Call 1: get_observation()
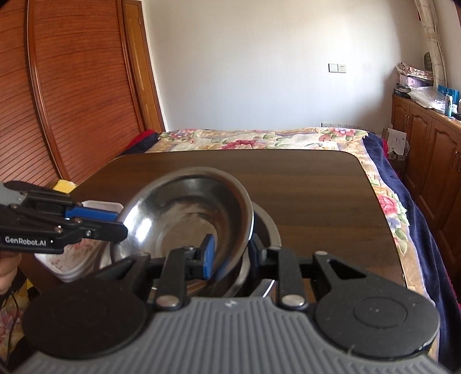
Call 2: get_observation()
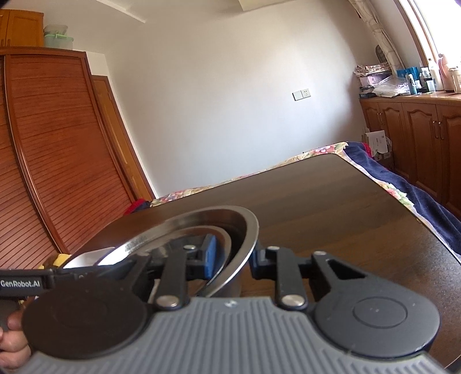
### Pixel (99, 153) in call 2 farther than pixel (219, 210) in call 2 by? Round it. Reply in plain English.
The front-to-back separation from pixel (219, 210) in call 2 back to pixel (99, 153) in call 2 is 1.0 m.

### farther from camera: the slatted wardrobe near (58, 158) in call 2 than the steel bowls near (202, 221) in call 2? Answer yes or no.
Yes.

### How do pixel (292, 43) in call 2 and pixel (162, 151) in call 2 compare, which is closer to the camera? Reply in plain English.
Out of pixel (292, 43) in call 2 and pixel (162, 151) in call 2, closest to the camera is pixel (292, 43) in call 2.

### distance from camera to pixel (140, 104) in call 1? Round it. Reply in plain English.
The camera's distance to pixel (140, 104) in call 1 comes out to 1.3 m.

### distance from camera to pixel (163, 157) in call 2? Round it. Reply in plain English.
The depth of pixel (163, 157) in call 2 is 2.3 m.

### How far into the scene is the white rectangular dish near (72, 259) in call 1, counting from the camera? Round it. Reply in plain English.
The camera's distance to the white rectangular dish near (72, 259) in call 1 comes out to 0.2 m.

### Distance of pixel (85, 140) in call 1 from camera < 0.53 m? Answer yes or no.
No.

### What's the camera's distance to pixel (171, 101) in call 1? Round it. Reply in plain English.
Looking through the camera, pixel (171, 101) in call 1 is about 2.2 m away.

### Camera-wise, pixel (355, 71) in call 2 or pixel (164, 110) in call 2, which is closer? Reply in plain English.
Comparing how far pixel (355, 71) in call 2 and pixel (164, 110) in call 2 are from the camera, the nearer is pixel (355, 71) in call 2.

